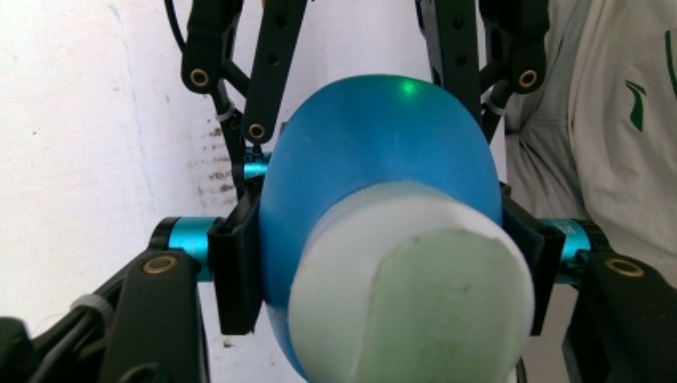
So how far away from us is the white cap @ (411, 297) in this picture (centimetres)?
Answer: Roughly 5.2 centimetres
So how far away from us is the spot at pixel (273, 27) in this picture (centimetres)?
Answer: Roughly 9.7 centimetres
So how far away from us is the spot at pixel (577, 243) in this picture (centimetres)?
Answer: Roughly 8.5 centimetres
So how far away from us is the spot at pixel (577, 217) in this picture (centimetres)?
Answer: Roughly 40.7 centimetres
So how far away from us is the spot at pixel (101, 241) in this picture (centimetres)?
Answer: Roughly 27.9 centimetres
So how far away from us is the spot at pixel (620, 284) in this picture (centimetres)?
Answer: Roughly 6.6 centimetres
